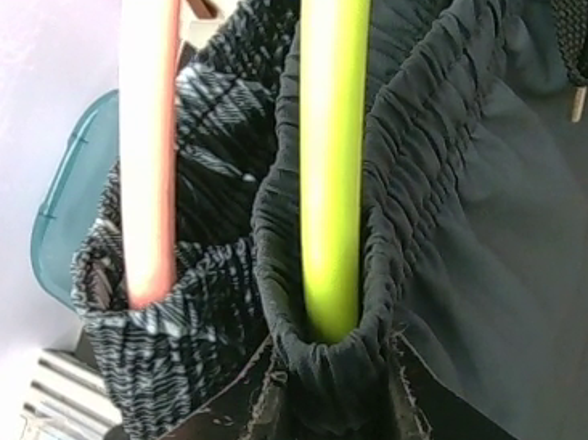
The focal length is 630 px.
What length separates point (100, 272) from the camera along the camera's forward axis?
13.6 centimetres

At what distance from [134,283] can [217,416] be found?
4.7 centimetres

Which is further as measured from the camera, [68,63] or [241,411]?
[68,63]

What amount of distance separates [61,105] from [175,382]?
724mm

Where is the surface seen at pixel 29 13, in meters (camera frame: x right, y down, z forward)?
(-0.291, -0.228, 0.738)

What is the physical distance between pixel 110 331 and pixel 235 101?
2.31 inches

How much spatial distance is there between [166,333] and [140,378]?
0.039ft

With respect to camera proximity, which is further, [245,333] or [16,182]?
[16,182]

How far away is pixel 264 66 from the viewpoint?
0.499ft

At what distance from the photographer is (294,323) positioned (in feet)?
0.416

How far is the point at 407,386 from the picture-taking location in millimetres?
105

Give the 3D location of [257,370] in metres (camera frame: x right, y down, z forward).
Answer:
(-0.007, 0.028, 0.116)

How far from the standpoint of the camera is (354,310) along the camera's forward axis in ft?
0.412

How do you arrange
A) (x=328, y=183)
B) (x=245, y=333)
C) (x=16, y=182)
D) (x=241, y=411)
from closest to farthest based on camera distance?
(x=241, y=411), (x=328, y=183), (x=245, y=333), (x=16, y=182)

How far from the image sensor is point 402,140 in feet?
0.515

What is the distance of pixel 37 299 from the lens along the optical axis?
81.7 centimetres

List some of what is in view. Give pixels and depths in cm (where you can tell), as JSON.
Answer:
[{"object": "plain navy shorts", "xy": [582, 243]}, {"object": "pink hanger", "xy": [156, 66]}, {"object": "green hanger", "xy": [338, 84]}, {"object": "patterned shorts", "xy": [188, 211], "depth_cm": 14.3}]

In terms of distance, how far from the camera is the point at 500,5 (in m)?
0.187
